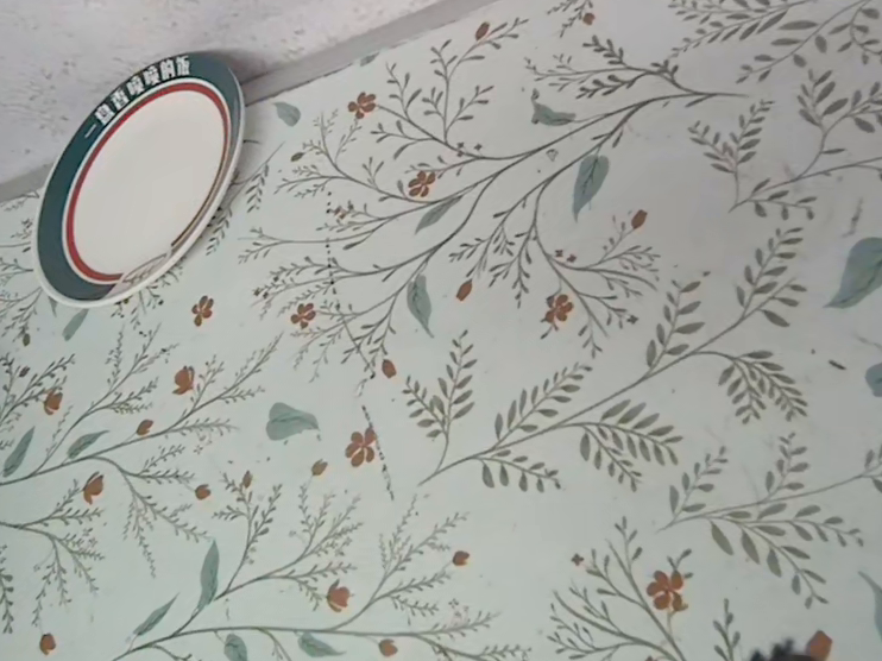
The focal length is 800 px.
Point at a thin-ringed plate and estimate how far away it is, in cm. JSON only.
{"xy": [140, 172], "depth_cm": 54.3}
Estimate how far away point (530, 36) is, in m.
0.429
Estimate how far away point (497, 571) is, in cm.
31.3
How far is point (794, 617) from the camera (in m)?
0.260
